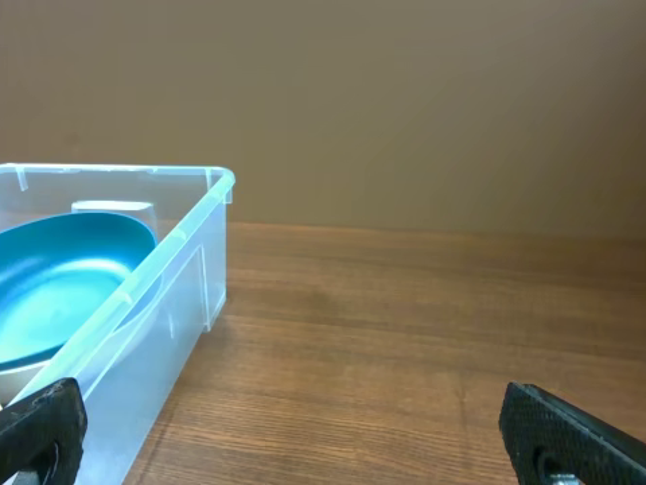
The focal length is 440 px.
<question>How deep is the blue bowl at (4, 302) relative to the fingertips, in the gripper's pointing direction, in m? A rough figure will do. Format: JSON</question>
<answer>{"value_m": 0.27}</answer>
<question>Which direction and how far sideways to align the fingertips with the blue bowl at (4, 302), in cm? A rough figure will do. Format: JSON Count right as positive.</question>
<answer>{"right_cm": -28}</answer>
